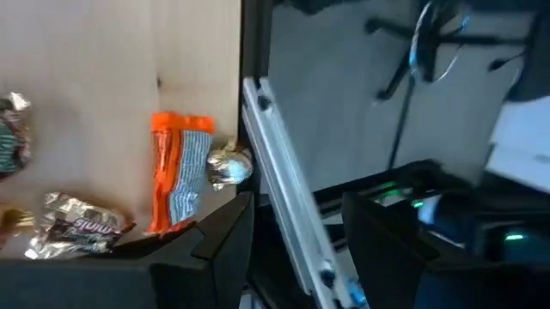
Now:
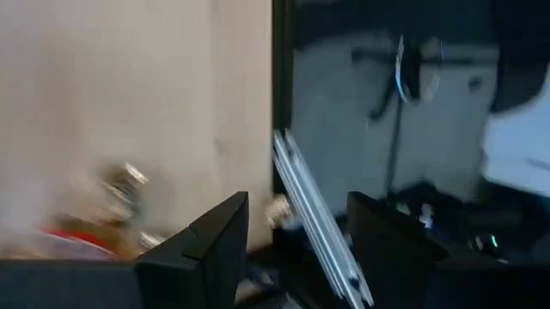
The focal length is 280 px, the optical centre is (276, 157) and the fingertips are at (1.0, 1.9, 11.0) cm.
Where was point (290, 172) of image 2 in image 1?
[258, 128]
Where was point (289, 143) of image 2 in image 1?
[262, 94]
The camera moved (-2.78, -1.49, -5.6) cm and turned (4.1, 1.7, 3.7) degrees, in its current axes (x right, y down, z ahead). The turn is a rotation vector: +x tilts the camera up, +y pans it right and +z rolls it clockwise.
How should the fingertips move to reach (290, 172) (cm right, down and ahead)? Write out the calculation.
In image 1: (258, 128)
Lens distortion: small
With the camera's turn undone = (258, 128) rotated by (-4.1, -1.7, -3.7) degrees = (249, 150)
Shift in x = 249 - 290 = -41 px
Pixels from centre = 249 - 276 = -27 px
Depth = (focal length * move right - pixels from centre * move ahead) / shift = (280 * (-2.78) - (-27) * (-5.6)) / (-41) = (-778.4 - 151.2) / (-41) = -929.6 / (-41) = 22.7 cm
Right of the camera = (x - centre x) * depth / focal length = (290 - 276) * 22.7 / 280 = 1.1 cm
Down from the camera = (y - centre y) * depth / focal length = (172 - 157) * 22.7 / 280 = 1.2 cm
Offset = (right, down, depth) - fingertips = (1.1, 1.2, 22.7) - (1.0, 1.9, 11.0) = (0.1, -0.7, 11.7) cm
Would the fingertips close on that exact spot? no
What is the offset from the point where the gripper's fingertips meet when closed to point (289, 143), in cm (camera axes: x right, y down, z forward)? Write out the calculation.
In image 1: (262, 94)
Lens distortion: small
With the camera's turn undone = (262, 94) rotated by (-4.1, -1.7, -3.7) degrees = (251, 116)
Shift in x = 251 - 289 = -38 px
Pixels from centre = 251 - 276 = -25 px
Depth = (focal length * move right - pixels from centre * move ahead) / shift = (280 * (-2.78) - (-25) * (-5.6)) / (-38) = (-778.4 - 140) / (-38) = -918.4 / (-38) = 24.2 cm
Right of the camera = (x - centre x) * depth / focal length = (289 - 276) * 24.2 / 280 = 1.1 cm
Down from the camera = (y - centre y) * depth / focal length = (143 - 157) * 24.2 / 280 = -1.2 cm
Offset = (right, down, depth) - fingertips = (1.1, -1.2, 24.2) - (1.0, 1.9, 11.0) = (0.1, -3.1, 13.2) cm
Would the fingertips close on that exact spot? no
